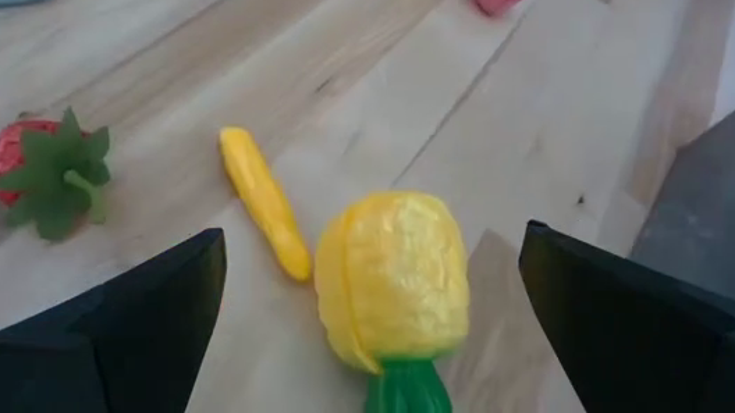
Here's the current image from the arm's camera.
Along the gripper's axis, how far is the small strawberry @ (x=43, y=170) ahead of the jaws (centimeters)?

2.8 centimeters.

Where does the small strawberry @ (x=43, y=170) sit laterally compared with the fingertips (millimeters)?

95 millimeters left.

